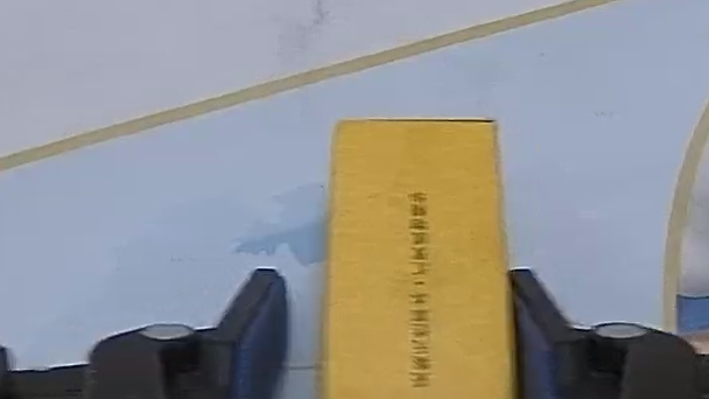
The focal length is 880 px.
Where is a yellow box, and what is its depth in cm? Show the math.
Pixel: (416, 321)
Endpoints: (322, 321), (512, 321)
Size in the image = 512 - 322 = 190 px
True size: about 2.8 cm
Depth = focal length * true size / size in the image = 880 * 2.8 / 190 = 13.0 cm
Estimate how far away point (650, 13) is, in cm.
22.2
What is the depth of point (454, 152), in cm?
14.7
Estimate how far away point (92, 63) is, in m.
0.21
